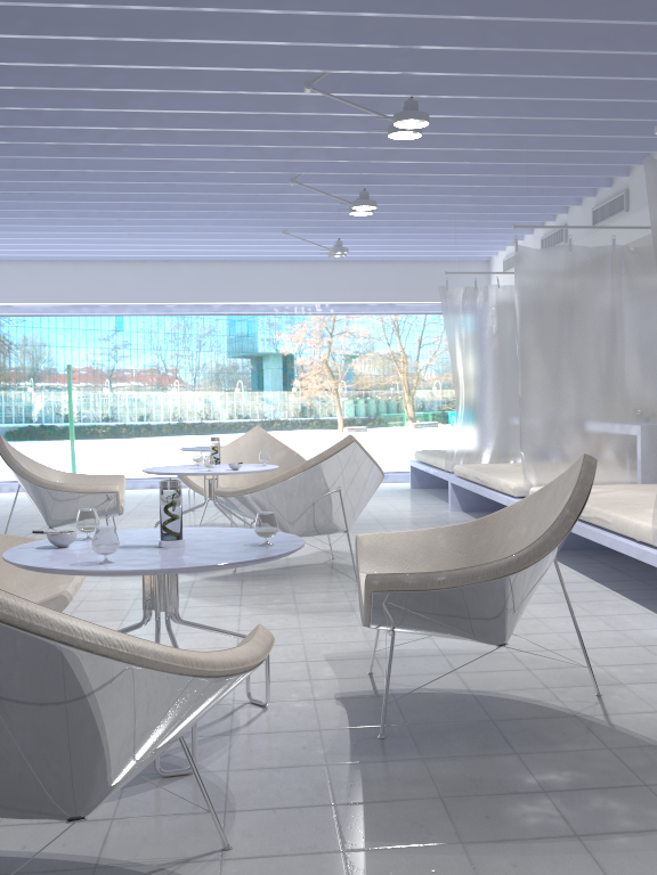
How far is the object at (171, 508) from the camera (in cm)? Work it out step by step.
Edge pixels: (169, 478), (169, 545)
True span ≈ 18.8 cm
Span in the image = 545 - 478 = 67 px
Focal length ≈ 1010 px
Depth = focal length × true span / span in the image = 1010 × 18.8 / 67 = 283.4 cm
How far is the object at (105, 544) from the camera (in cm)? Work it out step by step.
Edge pixels: (105, 525), (105, 563)
True span ≈ 9.6 cm
Span in the image = 563 - 525 = 38 px
Depth = focal length × true span / span in the image = 1010 × 9.6 / 38 = 255.2 cm
